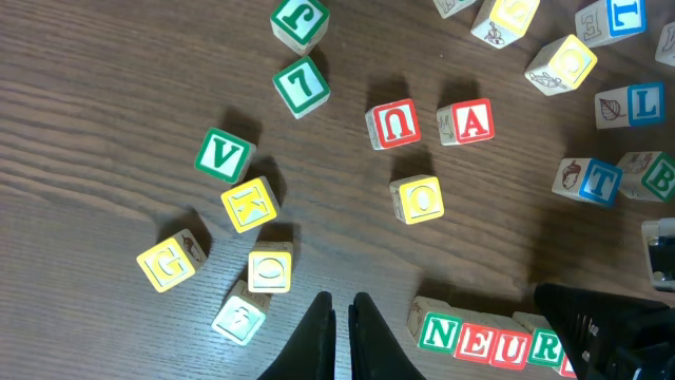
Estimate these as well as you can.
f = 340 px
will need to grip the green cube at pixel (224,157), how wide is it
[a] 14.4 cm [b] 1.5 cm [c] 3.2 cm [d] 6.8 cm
[c]
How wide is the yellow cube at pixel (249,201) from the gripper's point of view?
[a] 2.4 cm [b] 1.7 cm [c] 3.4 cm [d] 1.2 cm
[c]
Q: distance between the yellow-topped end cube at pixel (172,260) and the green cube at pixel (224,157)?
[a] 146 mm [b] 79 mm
[b]
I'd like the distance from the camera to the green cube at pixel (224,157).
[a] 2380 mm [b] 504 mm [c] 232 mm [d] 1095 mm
[c]
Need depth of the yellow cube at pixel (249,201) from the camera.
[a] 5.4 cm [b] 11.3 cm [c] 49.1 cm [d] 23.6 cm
[d]
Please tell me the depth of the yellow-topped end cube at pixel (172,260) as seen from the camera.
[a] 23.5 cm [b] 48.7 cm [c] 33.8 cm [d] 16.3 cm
[a]
